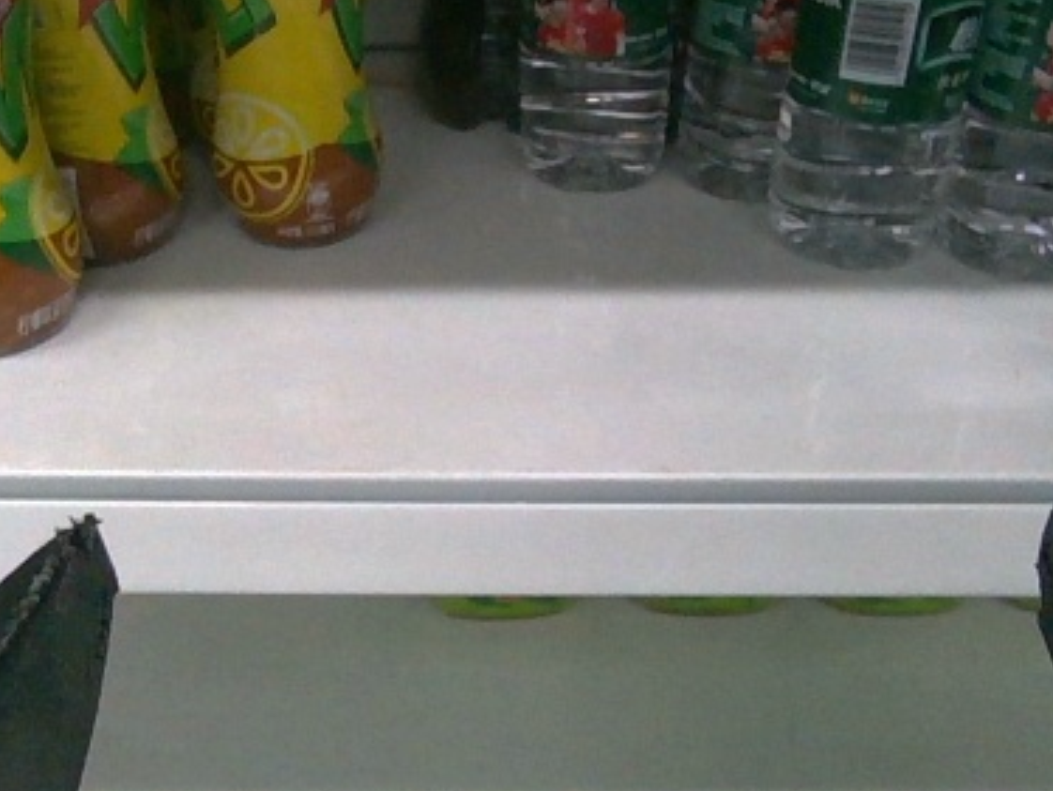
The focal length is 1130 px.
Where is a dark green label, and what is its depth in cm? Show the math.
Position in the image: (888, 32)
Opposite edges: (799, 34), (976, 49)
Span in pixels = √((976 - 799)² + (49 - 34)²) = 178 px
Actual span ≈ 6.0 cm
Depth = focal length × actual span / span in pixels = 1130 × 6.0 / 178 = 38.1 cm
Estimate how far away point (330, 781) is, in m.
0.53
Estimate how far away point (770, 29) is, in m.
0.45
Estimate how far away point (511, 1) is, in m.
0.51
